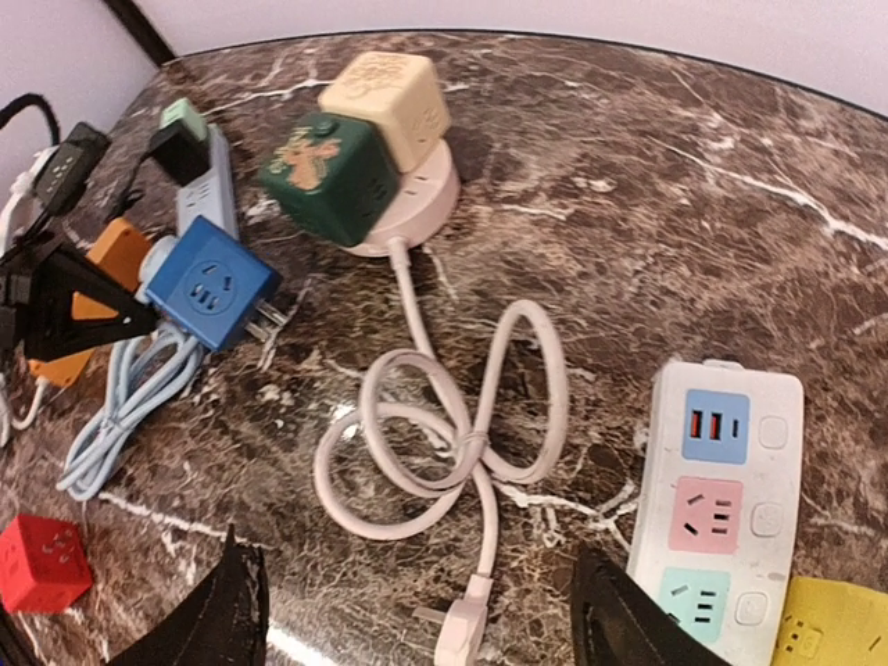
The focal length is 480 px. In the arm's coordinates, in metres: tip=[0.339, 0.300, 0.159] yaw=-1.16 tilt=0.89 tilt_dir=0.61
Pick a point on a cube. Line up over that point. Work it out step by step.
Cube: at (390, 90)
Spot straight below the gripper: (501, 551)
Gap right in the picture ≈ -0.038 m
Gap up in the picture ≈ 0.238 m
Picture right, in the arm's axes = (cos(yaw), sin(yaw)) = (cos(-1.16), sin(-1.16)) = (0.399, -0.917)
Picture up, in the arm's axes = (-sin(yaw), cos(yaw)) = (0.917, 0.399)
Move = gap right · picture right + gap up · picture up = -0.038 · (0.399, -0.917) + 0.238 · (0.917, 0.399) = (0.203, 0.130) m
Target = tip + move = (0.339, 0.300) + (0.203, 0.130) = (0.542, 0.430) m
Length of the move = √(0.203² + 0.130²) = 0.241 m
Lined up before moving (within 0.02 m)? 0.241 ≥ 0.02, so no
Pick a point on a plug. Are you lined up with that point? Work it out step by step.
Plug: at (211, 285)
Spot straight below the gripper: (501, 551)
Gap right in the picture ≈ -0.150 m
Gap up in the picture ≈ 0.138 m
Picture right, in the arm's axes = (cos(yaw), sin(yaw)) = (cos(-1.16), sin(-1.16)) = (0.399, -0.917)
Picture up, in the arm's axes = (-sin(yaw), cos(yaw)) = (0.917, 0.399)
Move = gap right · picture right + gap up · picture up = -0.150 · (0.399, -0.917) + 0.138 · (0.917, 0.399) = (0.067, 0.193) m
Target = tip + move = (0.339, 0.300) + (0.067, 0.193) = (0.406, 0.493) m
Length of the move = √(0.067² + 0.193²) = 0.204 m
Lined up (within 0.02 m)? 0.204 ≥ 0.02, so no
